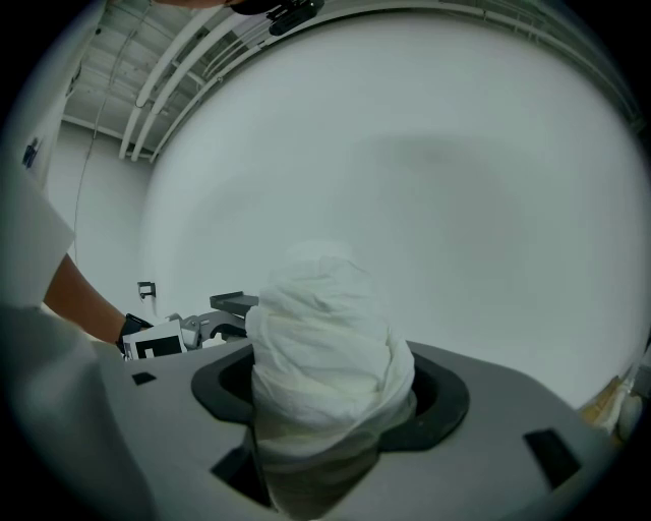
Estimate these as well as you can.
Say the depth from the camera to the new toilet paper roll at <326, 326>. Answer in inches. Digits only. 2.7
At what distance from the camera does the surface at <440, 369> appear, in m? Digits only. 0.052
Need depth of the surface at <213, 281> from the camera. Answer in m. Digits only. 0.390
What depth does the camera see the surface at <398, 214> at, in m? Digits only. 0.221
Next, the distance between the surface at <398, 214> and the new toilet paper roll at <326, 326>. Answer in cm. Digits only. 21.5
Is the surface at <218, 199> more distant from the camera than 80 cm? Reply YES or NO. NO.
